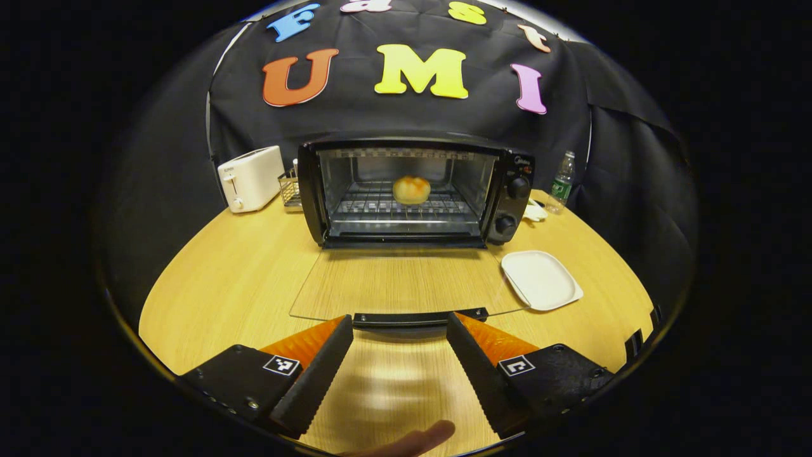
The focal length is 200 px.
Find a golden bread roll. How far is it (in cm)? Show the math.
Pixel: (413, 188)
Edges: (392, 189), (430, 189)
Size in the image = 430 - 392 = 38 px
Physical size ≈ 6.4 cm
Depth = focal length · physical size / size in the image = 200 · 6.4 / 38 = 33.7 cm
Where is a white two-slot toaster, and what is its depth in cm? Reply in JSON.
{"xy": [249, 173], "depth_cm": 35.3}
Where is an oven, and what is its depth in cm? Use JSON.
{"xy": [472, 173], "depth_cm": 31.8}
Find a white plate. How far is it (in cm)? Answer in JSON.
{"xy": [542, 281], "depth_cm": 25.0}
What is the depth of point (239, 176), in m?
0.338
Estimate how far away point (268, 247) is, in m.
0.312
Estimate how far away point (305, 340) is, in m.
0.095
